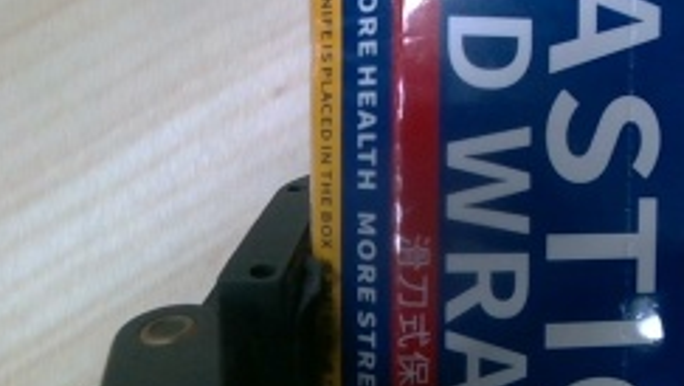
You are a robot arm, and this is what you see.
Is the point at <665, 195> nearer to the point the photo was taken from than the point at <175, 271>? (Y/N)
Y
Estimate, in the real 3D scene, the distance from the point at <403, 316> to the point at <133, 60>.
8.2 centimeters
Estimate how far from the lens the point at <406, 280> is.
7.3 centimeters
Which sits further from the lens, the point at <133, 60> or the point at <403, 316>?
the point at <133, 60>
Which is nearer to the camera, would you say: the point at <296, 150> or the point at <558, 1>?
the point at <558, 1>
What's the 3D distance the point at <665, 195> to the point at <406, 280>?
3.4 centimeters
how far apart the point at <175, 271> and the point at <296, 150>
3.4 centimeters
